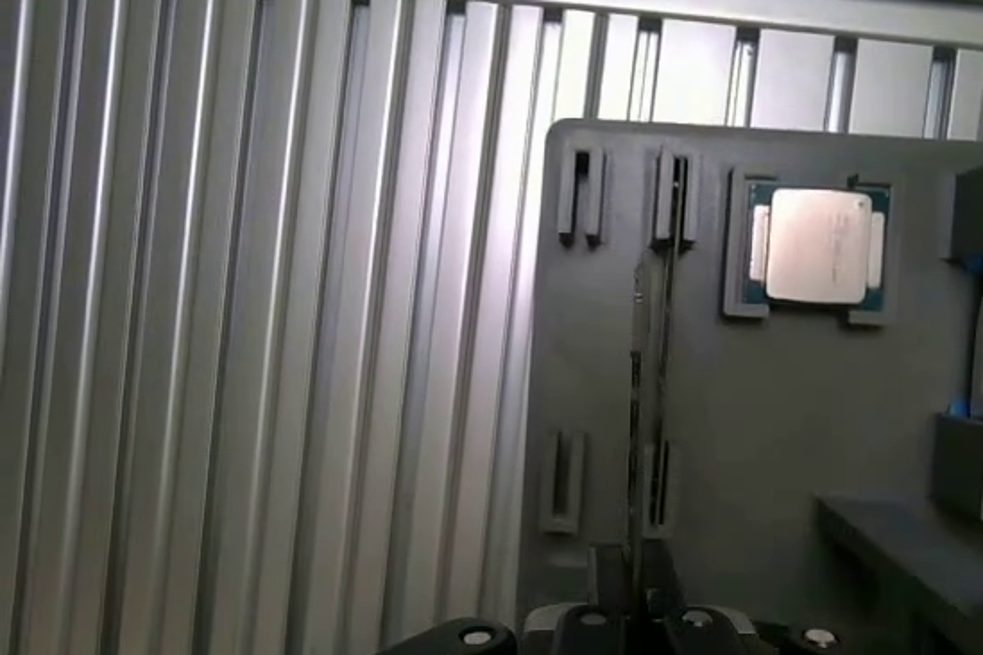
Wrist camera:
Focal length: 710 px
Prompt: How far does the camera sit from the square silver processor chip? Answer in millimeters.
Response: About 262 mm.

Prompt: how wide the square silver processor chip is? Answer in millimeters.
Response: About 38 mm.

